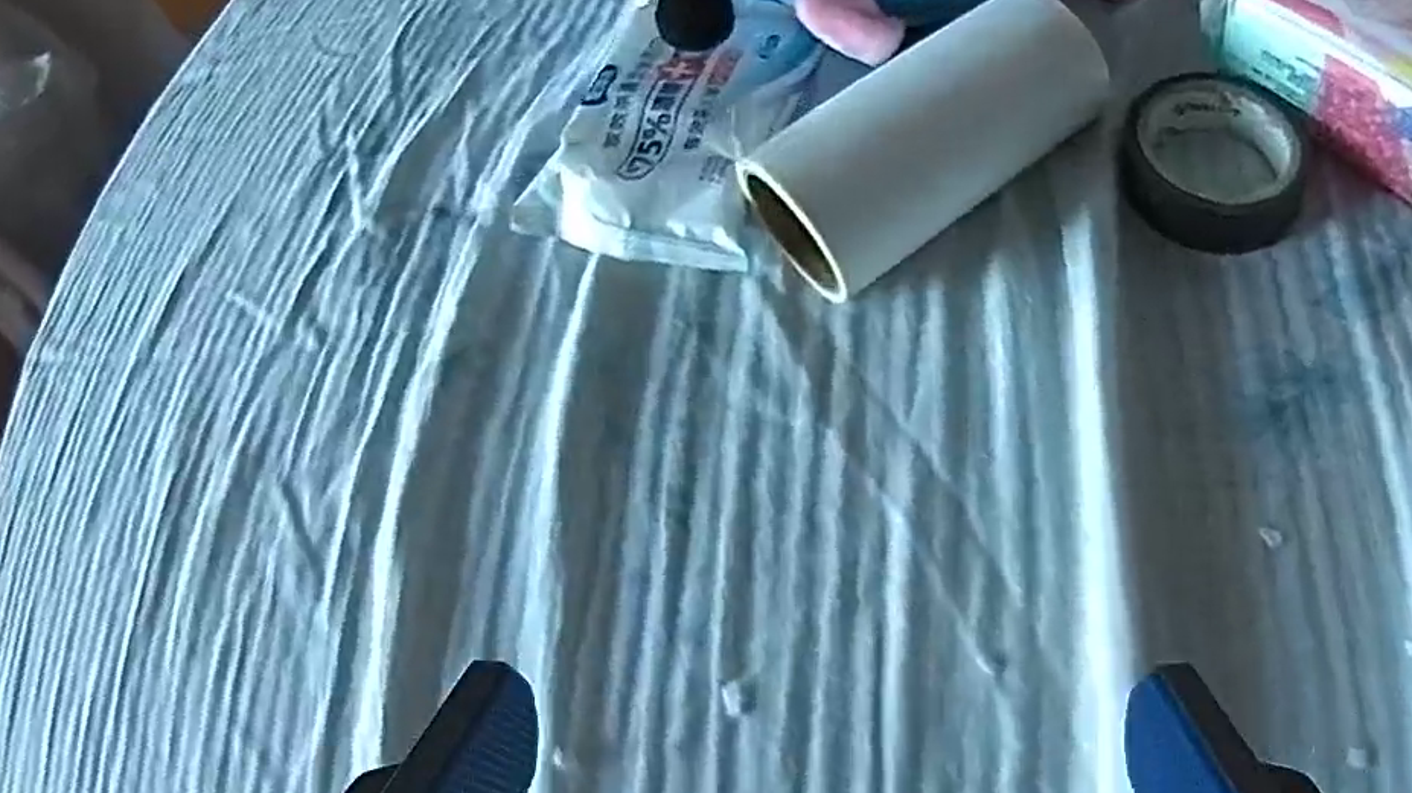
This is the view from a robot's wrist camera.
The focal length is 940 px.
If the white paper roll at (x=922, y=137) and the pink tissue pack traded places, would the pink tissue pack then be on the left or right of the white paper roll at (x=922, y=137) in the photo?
left
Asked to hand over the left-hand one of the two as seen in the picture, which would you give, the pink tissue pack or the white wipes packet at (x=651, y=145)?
the white wipes packet
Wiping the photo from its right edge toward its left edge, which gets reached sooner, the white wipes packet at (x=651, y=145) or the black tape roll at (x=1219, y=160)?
the black tape roll
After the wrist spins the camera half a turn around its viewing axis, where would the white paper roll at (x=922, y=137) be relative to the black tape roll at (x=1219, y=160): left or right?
right
